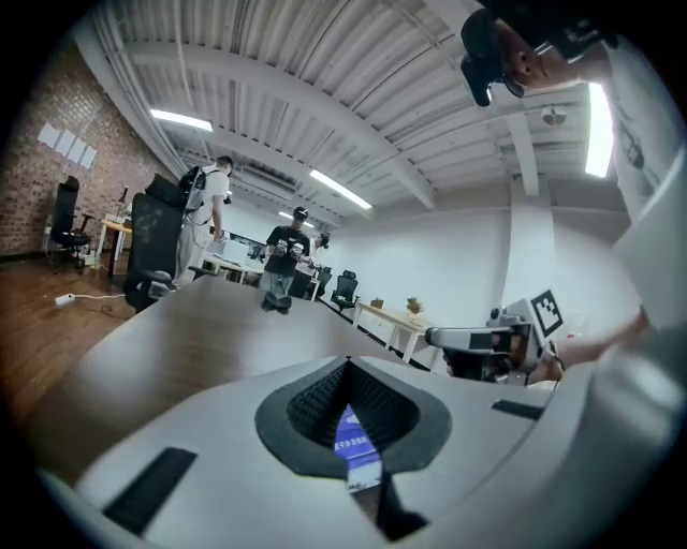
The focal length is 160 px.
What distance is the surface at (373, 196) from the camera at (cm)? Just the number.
342
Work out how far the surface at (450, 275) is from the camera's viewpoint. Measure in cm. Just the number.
218
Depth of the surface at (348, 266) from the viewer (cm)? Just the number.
429
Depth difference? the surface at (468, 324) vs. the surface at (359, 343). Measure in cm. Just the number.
122
